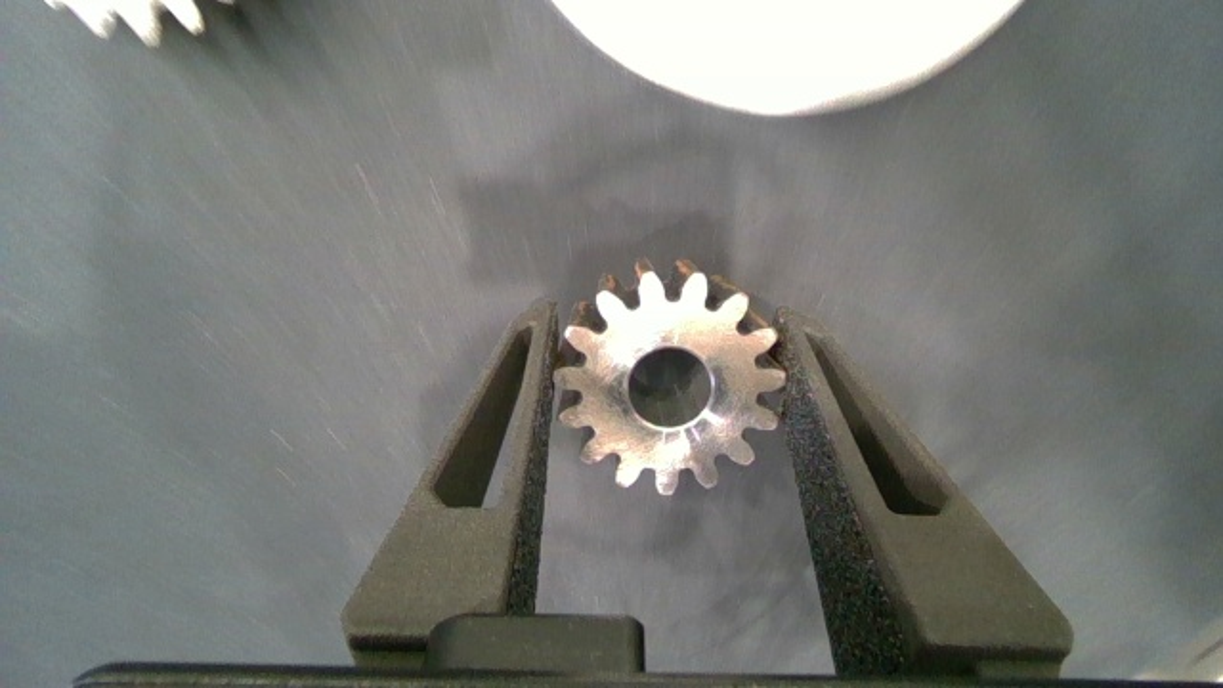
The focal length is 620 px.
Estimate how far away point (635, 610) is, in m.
0.165
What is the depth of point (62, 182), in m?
0.130
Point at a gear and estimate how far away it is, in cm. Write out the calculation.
Location: (694, 404)
Edge pixels: (617, 453), (730, 285)
Size in the image = √((730 − 617)² + (453 − 285)²) = 202 px
Physical size ≈ 4.0 cm
Distance from the camera = focal length × physical size ÷ size in the image = 620 × 4.0 ÷ 202 = 12.3 cm
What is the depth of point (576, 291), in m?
0.143
